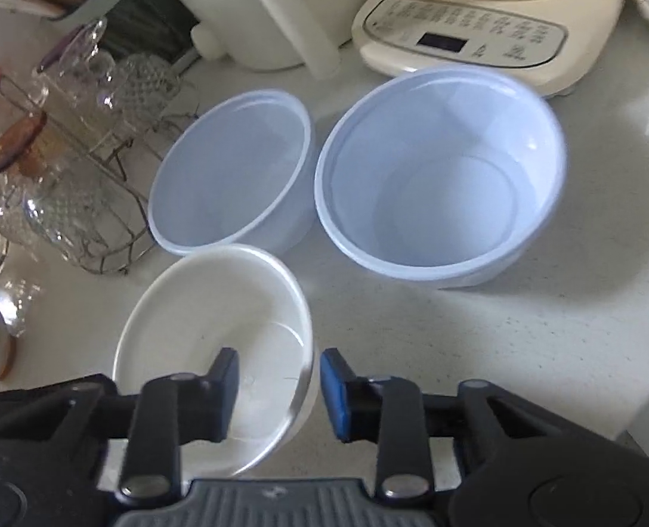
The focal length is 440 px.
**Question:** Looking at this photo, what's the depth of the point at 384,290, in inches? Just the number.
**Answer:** 9.0

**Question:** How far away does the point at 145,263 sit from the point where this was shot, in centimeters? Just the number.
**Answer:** 32.0

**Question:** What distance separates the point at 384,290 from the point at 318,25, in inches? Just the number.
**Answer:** 6.8

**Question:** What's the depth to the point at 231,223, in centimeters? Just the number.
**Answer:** 29.7

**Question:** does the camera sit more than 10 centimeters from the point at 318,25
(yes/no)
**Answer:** Yes

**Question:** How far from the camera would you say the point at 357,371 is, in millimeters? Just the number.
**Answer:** 215

